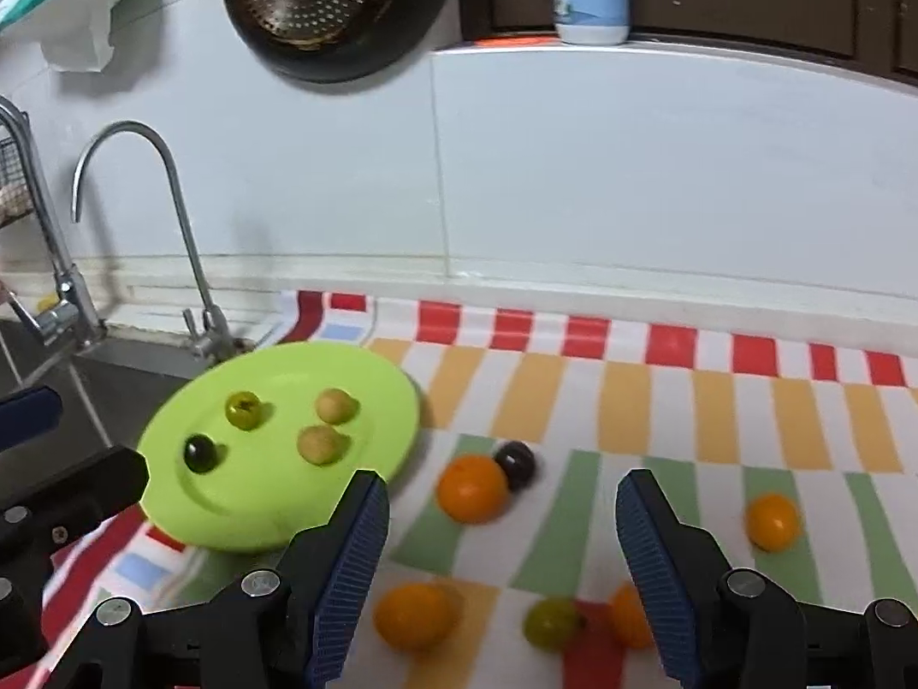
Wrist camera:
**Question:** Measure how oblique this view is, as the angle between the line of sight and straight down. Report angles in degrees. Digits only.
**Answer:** 58

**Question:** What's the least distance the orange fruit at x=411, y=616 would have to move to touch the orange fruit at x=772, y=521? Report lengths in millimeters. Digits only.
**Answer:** 166

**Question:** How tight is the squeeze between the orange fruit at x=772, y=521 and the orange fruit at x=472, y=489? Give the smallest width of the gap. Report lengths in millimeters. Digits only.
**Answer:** 139

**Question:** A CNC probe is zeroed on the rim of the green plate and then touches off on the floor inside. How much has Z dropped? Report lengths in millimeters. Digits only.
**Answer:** 15

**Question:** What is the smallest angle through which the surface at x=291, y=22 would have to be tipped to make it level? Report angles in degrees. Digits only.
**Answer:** 83

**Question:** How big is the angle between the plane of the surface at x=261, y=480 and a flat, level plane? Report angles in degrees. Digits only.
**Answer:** 1

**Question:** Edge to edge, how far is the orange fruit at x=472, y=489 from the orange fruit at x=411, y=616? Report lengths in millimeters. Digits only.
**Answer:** 43

